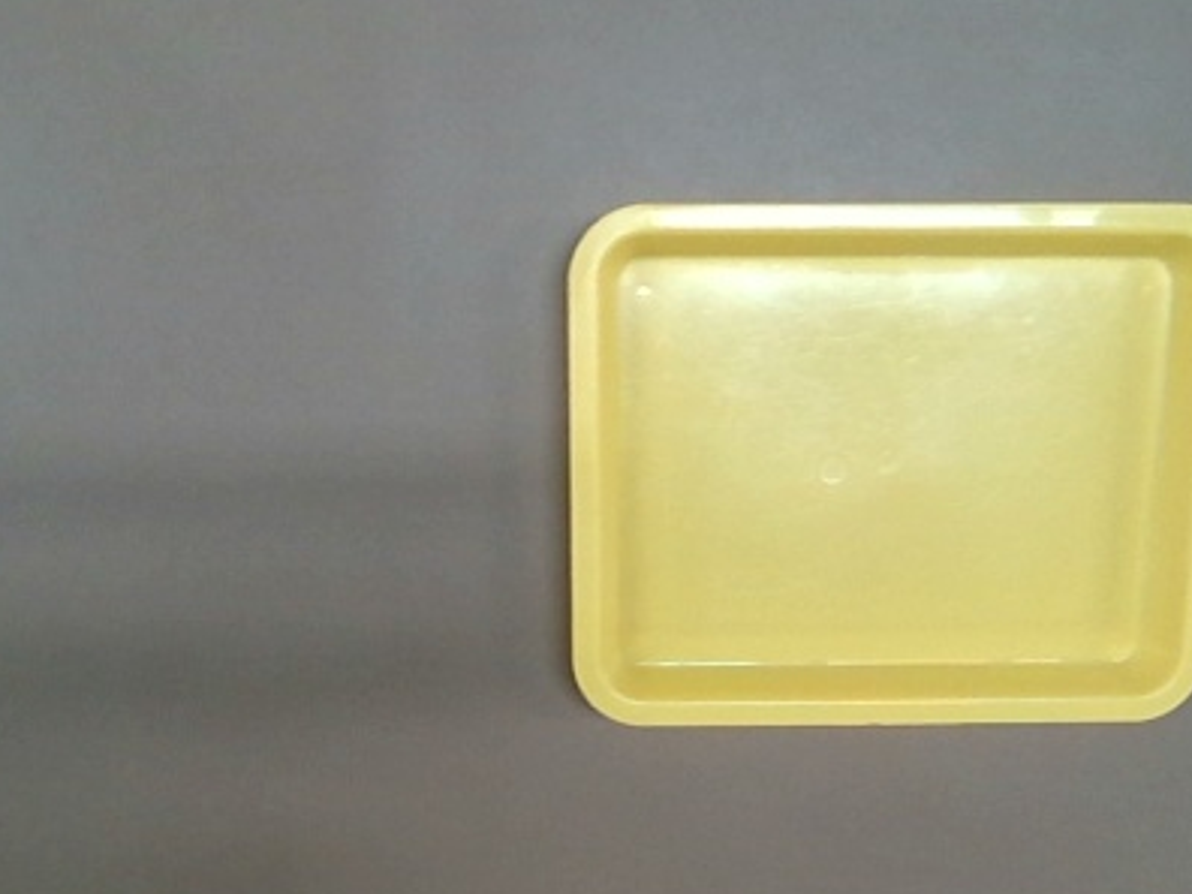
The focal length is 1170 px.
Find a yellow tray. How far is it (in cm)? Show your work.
Location: (904, 447)
Edge pixels: (909, 209), (909, 720)
Span in pixels = 720 − 209 = 511 px
Physical span ≈ 26.1 cm
Distance from the camera = focal length × physical span ÷ span in pixels = 1170 × 26.1 ÷ 511 = 59.8 cm
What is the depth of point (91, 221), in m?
0.584
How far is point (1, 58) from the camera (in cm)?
56.7
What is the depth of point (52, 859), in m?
0.658
